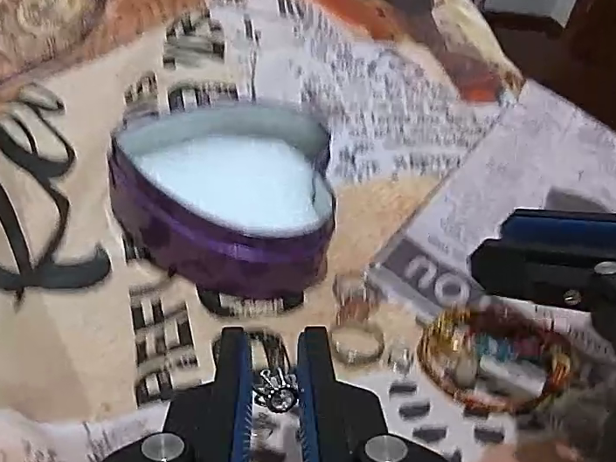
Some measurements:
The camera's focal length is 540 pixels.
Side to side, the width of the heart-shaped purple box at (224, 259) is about 9.4 cm.
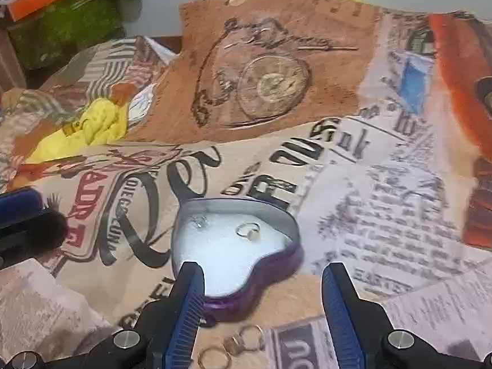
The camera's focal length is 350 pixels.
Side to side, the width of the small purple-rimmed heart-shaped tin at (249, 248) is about 9.9 cm.
